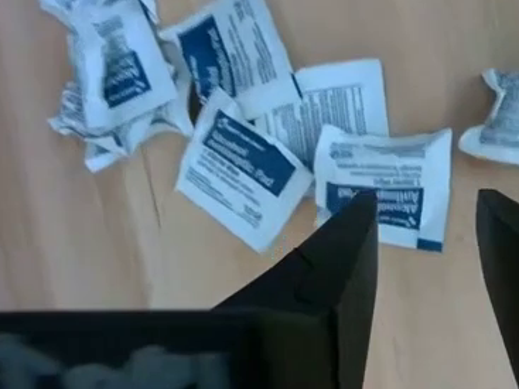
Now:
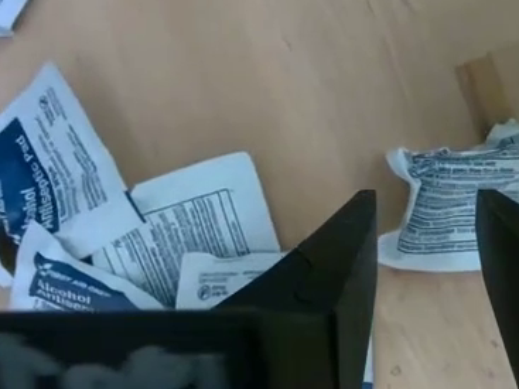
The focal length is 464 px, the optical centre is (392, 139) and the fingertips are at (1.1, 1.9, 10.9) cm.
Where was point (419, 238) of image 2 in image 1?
[497, 134]
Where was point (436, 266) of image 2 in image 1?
[505, 158]
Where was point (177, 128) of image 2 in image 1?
[325, 38]
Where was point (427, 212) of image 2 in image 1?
[506, 116]
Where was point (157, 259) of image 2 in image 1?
[300, 129]
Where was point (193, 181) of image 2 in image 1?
[336, 75]
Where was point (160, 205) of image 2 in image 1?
[311, 88]
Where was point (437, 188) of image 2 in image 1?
[516, 99]
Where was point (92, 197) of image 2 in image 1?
[265, 74]
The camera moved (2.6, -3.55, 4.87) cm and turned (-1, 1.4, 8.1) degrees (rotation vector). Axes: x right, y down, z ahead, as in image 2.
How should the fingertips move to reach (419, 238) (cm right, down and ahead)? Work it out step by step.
In image 1: (497, 134)
Lens distortion: small
Corrected for the turn = (497, 134) rotated by (1, -1.4, -8.1) degrees = (483, 112)
Disparity in y = 112 − 238 = -126 px
Pixels from centre = 112 − 139 = -27 px
Depth = (focal length × move down − pixels from centre × move ahead) ÷ disparity = (464 × (-3.55) − (-27) × 4.87) ÷ (-126) = (-1647.2 − (-131.49)) ÷ (-126) = -1515.71 ÷ (-126) = 12.0 cm
Right of the camera = (x − centre x) × depth ÷ focal length = (419 − 392) × 12.0 ÷ 464 = 0.7 cm
Down from the camera = (y − centre y) × depth ÷ focal length = (238 − 139) × 12.0 ÷ 464 = 2.6 cm
Offset = (right, down, depth) − fingertips = (0.7, 2.6, 12.0) − (1.1, 1.9, 10.9) = (-0.4, 0.7, 1.1) cm
If I closed now, would that point be between the fingertips? maybe
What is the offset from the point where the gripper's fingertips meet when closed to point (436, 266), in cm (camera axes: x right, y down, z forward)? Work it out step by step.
In image 1: (505, 158)
Lens distortion: small
Corrected for the turn = (505, 158) rotated by (1, -1.4, -8.1) degrees = (494, 135)
Disparity in y = 135 − 266 = -131 px
Pixels from centre = 135 − 139 = -4 px
Depth = (focal length × move down − pixels from centre × move ahead) ÷ disparity = (464 × (-3.55) − (-4) × 4.87) ÷ (-131) = (-1647.2 − (-19.48)) ÷ (-131) = -1627.72 ÷ (-131) = 12.4 cm
Right of the camera = (x − centre x) × depth ÷ focal length = (436 − 392) × 12.4 ÷ 464 = 1.2 cm
Down from the camera = (y − centre y) × depth ÷ focal length = (266 − 139) × 12.4 ÷ 464 = 3.4 cm
Offset = (right, down, depth) − fingertips = (1.2, 3.4, 12.4) − (1.1, 1.9, 10.9) = (0.1, 1.5, 1.5) cm
If I closed now, would that point be between the fingertips? no
